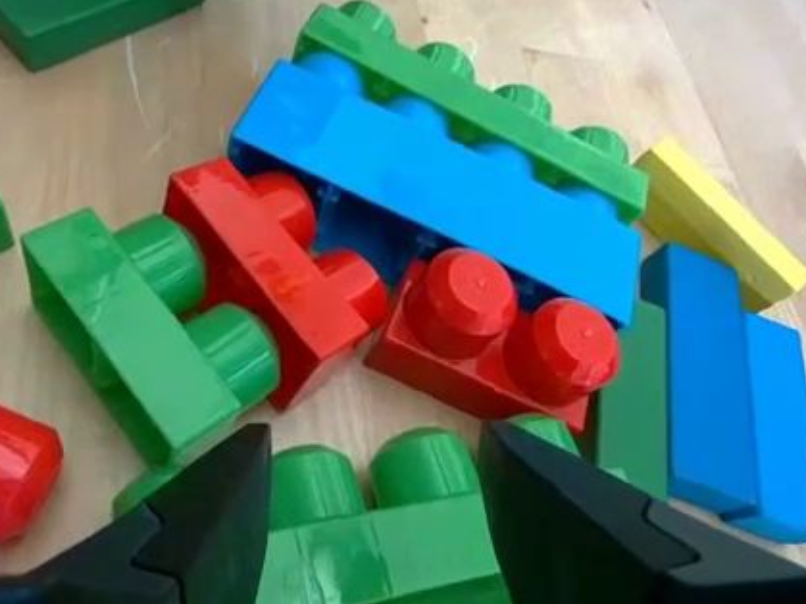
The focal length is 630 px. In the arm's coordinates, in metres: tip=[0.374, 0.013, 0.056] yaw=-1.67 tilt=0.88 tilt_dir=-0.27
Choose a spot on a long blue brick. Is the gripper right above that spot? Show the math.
Long blue brick: at (418, 195)
Spot straight below the gripper: (329, 501)
Error right in the picture ≈ 0.024 m
Error up in the picture ≈ 0.088 m
Picture right, in the arm's axes = (cos(yaw), sin(yaw)) = (cos(-1.67), sin(-1.67)) = (-0.099, -0.995)
Picture up, in the arm's axes = (-sin(yaw), cos(yaw)) = (0.995, -0.099)
Move = error right * picture right + error up * picture up = 0.024 * (-0.099, -0.995) + 0.088 * (0.995, -0.099) = (0.085, -0.033) m
Goal = tip + move = (0.374, 0.013) + (0.085, -0.033) = (0.459, -0.020) m
Length of the move = sqrt(0.085^2 + (-0.033)^2) = 0.091 m
Lined up (within 0.02 m)? 0.091 >= 0.02, so no
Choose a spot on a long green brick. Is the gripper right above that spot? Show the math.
Long green brick: at (176, 374)
Spot straight below the gripper: (329, 501)
Error right in the picture ≈ -0.037 m
Error up in the picture ≈ 0.024 m
Picture right, in the arm's axes = (cos(yaw), sin(yaw)) = (cos(-1.67), sin(-1.67)) = (-0.099, -0.995)
Picture up, in the arm's axes = (-sin(yaw), cos(yaw)) = (0.995, -0.099)
Move = error right * picture right + error up * picture up = -0.037 * (-0.099, -0.995) + 0.024 * (0.995, -0.099) = (0.028, 0.034) m
Goal = tip + move = (0.374, 0.013) + (0.028, 0.034) = (0.402, 0.047) m
Length of the move = sqrt(0.028^2 + 0.034^2) = 0.044 m
Lined up (within 0.02 m)? 0.044 >= 0.02, so no
